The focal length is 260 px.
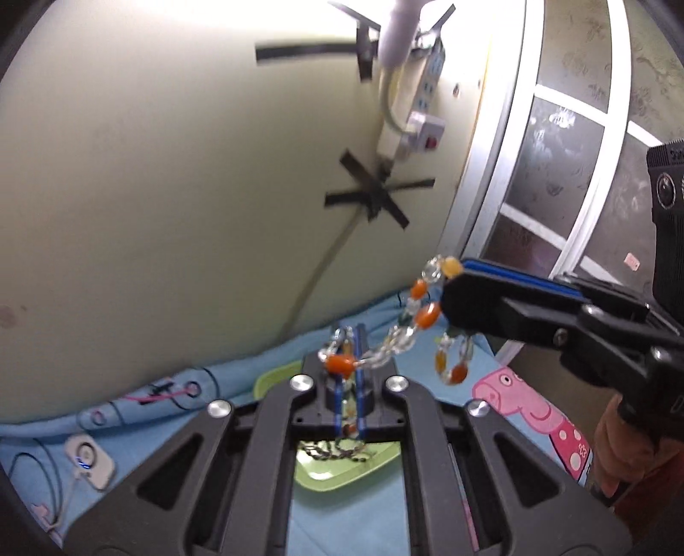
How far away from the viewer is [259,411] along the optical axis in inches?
2.67

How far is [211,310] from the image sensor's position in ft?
0.919

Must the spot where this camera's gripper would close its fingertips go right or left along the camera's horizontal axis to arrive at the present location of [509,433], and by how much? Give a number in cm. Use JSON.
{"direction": "right", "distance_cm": 4.5}

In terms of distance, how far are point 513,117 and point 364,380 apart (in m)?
0.578

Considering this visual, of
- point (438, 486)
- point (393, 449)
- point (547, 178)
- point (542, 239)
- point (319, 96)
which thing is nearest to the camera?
point (438, 486)

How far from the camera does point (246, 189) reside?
0.236m

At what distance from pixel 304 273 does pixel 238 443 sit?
0.965ft

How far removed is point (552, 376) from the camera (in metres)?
0.426

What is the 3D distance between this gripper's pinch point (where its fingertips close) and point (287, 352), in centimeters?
25.9

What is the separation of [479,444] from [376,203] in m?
0.345

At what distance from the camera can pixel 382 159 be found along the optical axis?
0.327 metres

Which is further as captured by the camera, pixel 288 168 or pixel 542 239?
pixel 542 239

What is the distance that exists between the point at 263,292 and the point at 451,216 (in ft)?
1.397

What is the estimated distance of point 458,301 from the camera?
0.247 feet

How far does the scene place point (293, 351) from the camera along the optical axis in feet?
1.199

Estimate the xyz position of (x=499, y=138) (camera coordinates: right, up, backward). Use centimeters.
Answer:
(31.5, 27.1, -42.0)

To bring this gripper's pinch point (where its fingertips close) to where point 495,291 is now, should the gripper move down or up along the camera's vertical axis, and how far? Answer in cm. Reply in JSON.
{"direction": "up", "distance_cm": 2.9}

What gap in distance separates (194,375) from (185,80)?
0.328 metres

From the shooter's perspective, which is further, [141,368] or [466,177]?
[466,177]

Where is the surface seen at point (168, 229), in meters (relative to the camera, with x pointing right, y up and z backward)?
(-0.162, 0.038, -0.201)

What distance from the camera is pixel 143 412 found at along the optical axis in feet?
0.729

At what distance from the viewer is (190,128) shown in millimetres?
168

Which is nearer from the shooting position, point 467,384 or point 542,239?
point 467,384

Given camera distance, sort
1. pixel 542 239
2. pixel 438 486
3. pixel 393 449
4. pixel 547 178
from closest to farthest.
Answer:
pixel 438 486 → pixel 393 449 → pixel 547 178 → pixel 542 239

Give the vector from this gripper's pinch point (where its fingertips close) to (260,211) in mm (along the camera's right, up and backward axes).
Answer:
(-87, 97, -129)

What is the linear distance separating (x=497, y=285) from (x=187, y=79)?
0.798 feet

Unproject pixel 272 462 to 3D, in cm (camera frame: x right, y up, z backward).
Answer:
(-1.6, -4.3, -4.7)
